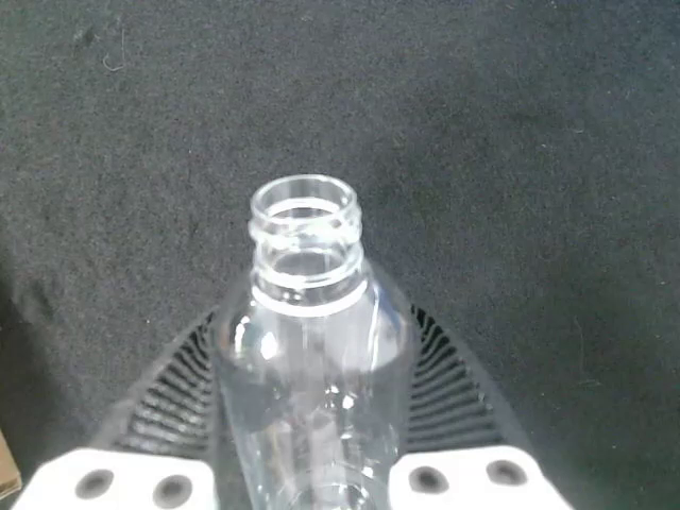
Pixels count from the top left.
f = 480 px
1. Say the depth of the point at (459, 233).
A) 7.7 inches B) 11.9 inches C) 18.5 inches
A
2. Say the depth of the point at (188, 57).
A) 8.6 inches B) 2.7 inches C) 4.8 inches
A
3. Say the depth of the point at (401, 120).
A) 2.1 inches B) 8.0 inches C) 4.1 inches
B
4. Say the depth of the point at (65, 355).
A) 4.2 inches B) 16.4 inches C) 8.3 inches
C
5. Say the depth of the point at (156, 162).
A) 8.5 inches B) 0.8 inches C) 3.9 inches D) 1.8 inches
A
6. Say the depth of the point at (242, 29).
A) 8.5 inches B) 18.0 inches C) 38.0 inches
A
